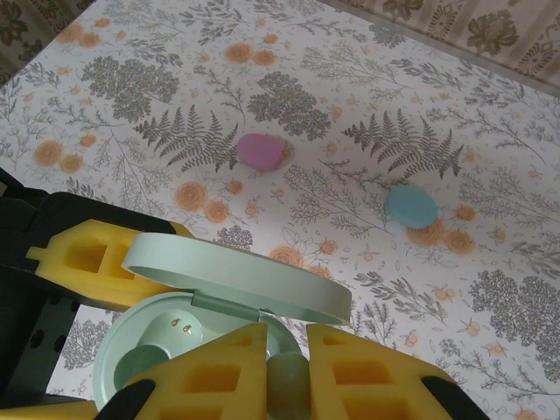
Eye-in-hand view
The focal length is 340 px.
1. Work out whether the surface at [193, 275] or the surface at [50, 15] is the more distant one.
the surface at [50, 15]
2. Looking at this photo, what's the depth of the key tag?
I can't see the key tag here.
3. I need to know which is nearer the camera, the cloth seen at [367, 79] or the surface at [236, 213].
the surface at [236, 213]
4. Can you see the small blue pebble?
yes
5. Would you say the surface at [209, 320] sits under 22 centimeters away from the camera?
yes
